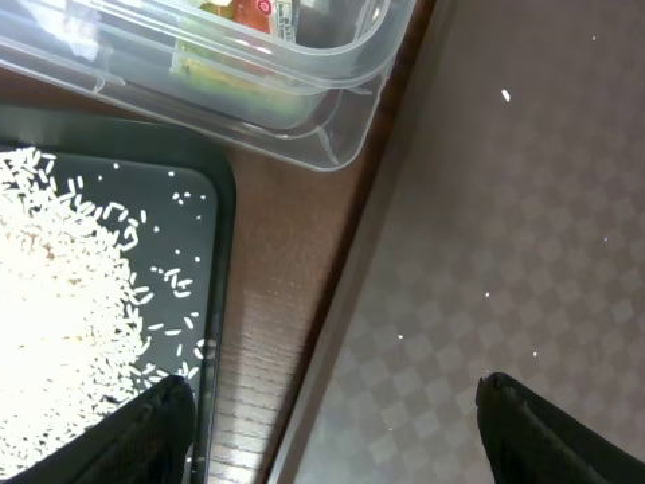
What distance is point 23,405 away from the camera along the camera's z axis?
0.188m

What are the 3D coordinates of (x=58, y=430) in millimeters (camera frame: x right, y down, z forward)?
(-115, 82, 190)

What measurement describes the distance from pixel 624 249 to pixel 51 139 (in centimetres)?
29.1

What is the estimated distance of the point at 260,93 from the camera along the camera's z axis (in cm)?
18.4

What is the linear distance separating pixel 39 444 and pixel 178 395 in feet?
0.486

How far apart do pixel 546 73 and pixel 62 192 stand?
245 millimetres

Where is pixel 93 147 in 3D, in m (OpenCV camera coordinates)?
(-0.100, -0.042, 0.193)

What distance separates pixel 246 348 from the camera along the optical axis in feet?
0.677

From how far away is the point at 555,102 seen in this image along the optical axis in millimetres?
229

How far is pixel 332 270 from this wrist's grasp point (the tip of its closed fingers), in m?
0.119

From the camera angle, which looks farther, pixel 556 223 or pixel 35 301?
pixel 556 223

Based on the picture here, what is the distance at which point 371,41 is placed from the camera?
109 millimetres

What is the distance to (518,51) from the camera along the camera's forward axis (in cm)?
22.5

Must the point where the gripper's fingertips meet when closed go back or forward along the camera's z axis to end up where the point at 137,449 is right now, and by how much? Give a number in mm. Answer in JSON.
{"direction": "back", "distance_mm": 24}

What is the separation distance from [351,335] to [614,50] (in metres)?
0.212

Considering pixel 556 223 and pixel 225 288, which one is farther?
pixel 556 223

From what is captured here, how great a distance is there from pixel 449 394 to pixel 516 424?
0.153 metres

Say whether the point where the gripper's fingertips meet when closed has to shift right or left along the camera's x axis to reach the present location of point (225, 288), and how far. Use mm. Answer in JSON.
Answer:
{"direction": "left", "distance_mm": 46}

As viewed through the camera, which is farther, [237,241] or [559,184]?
[559,184]

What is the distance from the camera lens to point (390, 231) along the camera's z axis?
21.4 cm

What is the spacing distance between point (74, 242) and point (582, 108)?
26.2cm

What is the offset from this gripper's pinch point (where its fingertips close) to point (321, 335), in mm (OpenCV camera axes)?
(-2, 11, 115)

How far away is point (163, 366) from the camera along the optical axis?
198 millimetres

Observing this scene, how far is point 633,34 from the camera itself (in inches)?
9.31

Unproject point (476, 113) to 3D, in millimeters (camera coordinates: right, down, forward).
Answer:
(79, -66, 222)
